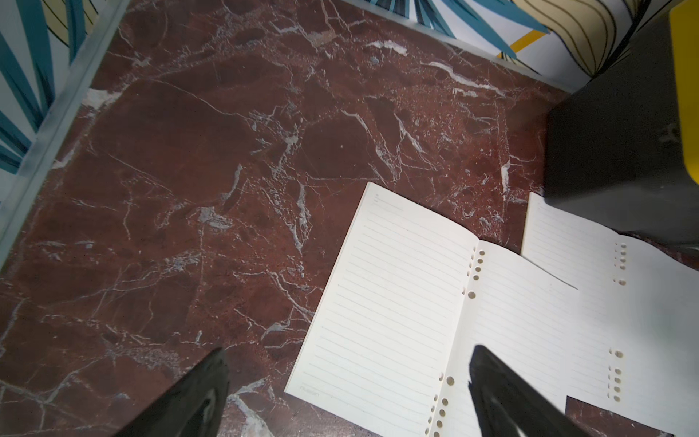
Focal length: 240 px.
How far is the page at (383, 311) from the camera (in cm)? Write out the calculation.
Physical span ≈ 14.9 cm
Edges: (325, 288), (452, 339)
Apparent span = √((452 − 325)² + (339 − 288)²) = 137 px
Distance from the camera = focal length × physical span / apparent span = 240 × 14.9 / 137 = 26.1 cm
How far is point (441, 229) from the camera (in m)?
0.282
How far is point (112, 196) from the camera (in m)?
0.221
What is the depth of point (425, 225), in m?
0.278
